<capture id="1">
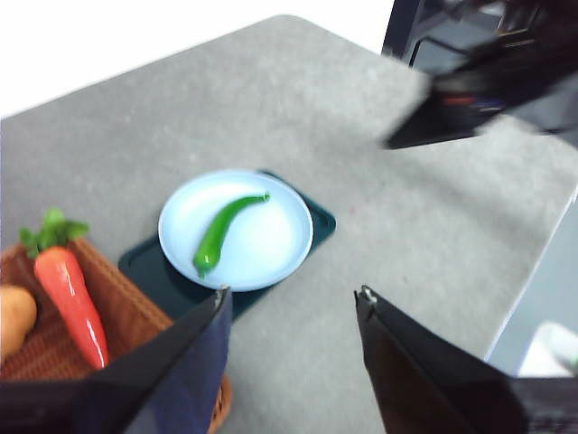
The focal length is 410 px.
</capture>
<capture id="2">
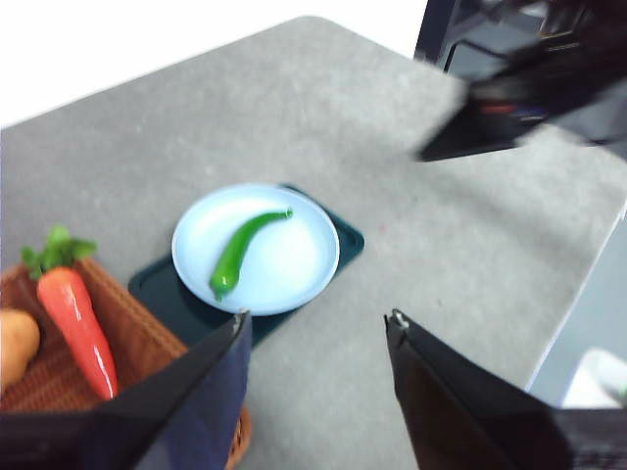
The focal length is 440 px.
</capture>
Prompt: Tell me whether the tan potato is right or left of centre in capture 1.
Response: left

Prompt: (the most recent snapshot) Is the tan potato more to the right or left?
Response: left

